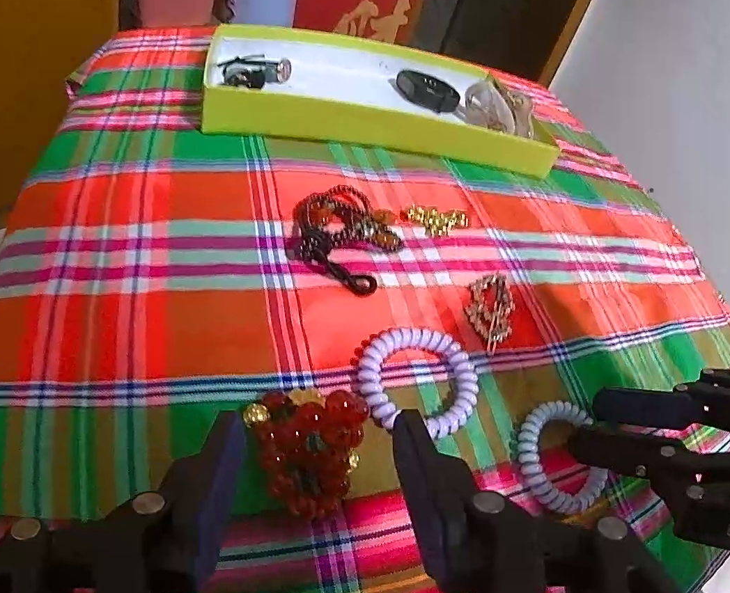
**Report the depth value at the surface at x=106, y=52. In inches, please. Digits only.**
12.2

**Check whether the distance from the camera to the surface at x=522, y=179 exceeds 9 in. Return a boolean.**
True

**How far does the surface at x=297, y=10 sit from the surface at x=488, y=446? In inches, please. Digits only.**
46.4

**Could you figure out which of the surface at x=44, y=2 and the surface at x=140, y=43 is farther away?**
surface at x=44, y=2

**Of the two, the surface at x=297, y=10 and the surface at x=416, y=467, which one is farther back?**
surface at x=297, y=10

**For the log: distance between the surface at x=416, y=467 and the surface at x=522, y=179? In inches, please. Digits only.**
11.5

